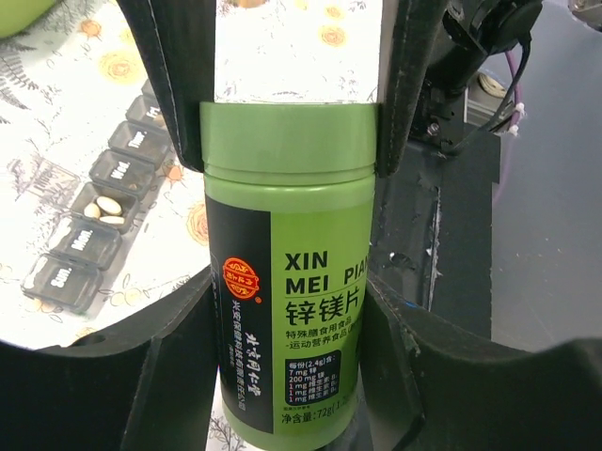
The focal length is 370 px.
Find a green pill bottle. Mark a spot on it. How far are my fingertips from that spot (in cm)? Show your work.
Where the fingertips would meet: at (290, 273), depth ≈ 14.9 cm
Green pill bottle: at (289, 168), depth ≈ 8.3 cm
Ahead = object depth - fingertip depth = 8.3 - 14.9 = -6.6 cm
Right of the fingertips ≈ 0.0 cm
Down from the fingertips ≈ -3.2 cm
Straight-line distance = √(ahead² + right² + down²) = √((-6.6)² + 0.0² + (-3.2)²) = 7.3 cm
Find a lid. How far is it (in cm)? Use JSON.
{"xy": [285, 140], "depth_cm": 8.1}
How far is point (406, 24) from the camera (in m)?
0.08
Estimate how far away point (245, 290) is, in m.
0.10
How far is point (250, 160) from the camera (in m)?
0.08
